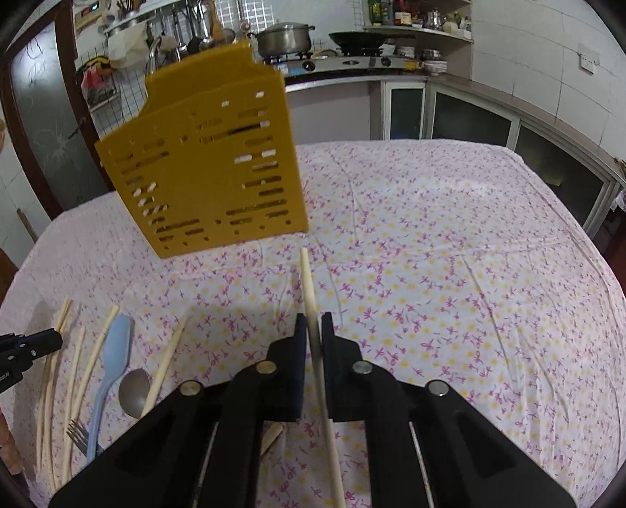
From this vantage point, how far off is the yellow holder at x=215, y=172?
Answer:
About 162 mm.
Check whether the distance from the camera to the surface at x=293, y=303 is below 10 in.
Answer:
yes
